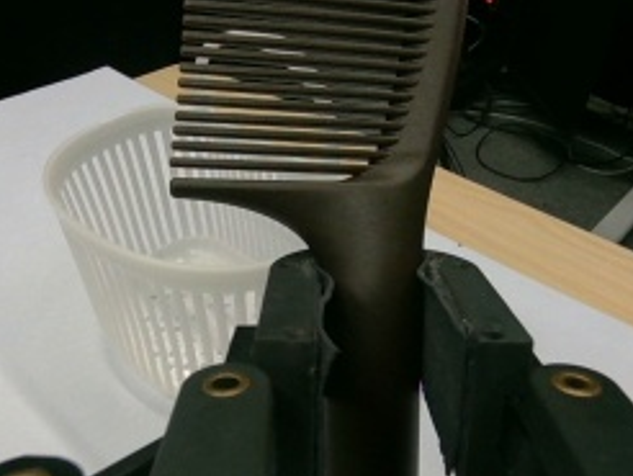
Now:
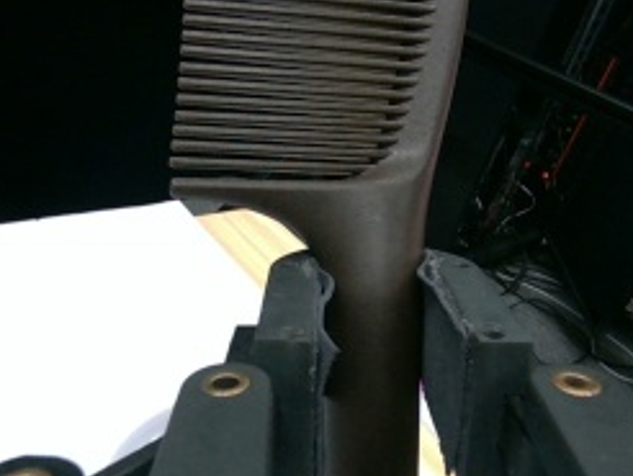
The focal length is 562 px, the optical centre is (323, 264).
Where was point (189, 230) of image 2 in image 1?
[121, 85]
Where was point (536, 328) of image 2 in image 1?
[512, 151]
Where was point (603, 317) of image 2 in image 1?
[571, 123]
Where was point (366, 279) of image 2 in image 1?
moved
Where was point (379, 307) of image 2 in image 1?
moved
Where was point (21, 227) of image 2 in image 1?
out of view
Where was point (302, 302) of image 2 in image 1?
on the gripper
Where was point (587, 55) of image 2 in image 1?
out of view
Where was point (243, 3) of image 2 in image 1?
moved
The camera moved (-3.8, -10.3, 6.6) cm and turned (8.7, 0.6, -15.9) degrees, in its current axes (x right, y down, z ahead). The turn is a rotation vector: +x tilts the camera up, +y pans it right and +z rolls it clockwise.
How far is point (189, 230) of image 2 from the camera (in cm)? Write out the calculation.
Match in image 1: (121, 85)
Lens distortion: small
Without the rotation = (121, 85) rotated by (-8.7, -0.6, 15.9) degrees = (166, 127)
Parallax in y = 127 - 230 = -103 px
Pixels from centre = 127 - 264 = -137 px
Depth = (focal length · move down - pixels from centre · move ahead) / parallax = (562 · (-10.3) - (-137) · 6.6) / (-103) = (-5788.6 - (-904.2)) / (-103) = -4884.4 / (-103) = 47.4 cm
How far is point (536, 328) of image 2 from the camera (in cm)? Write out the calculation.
Match in image 1: (512, 151)
Lens distortion: small
Without the rotation = (512, 151) rotated by (-8.7, -0.6, 15.9) degrees = (515, 291)
Parallax in y = 291 - 328 = -37 px
Pixels from centre = 291 - 264 = 27 px
Depth = (focal length · move down - pixels from centre · move ahead) / parallax = (562 · (-10.3) - 27 · 6.6) / (-37) = (-5788.6 - 178.2) / (-37) = -5966.8 / (-37) = 161.3 cm
